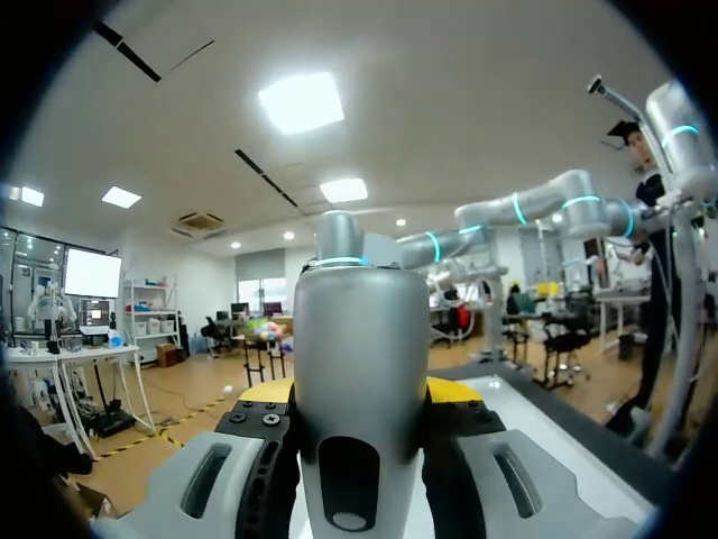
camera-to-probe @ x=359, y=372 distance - 0.07 metres
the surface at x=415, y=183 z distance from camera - 3.25 metres
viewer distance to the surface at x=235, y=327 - 4.24 metres
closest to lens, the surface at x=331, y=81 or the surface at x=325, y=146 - The surface at x=331, y=81
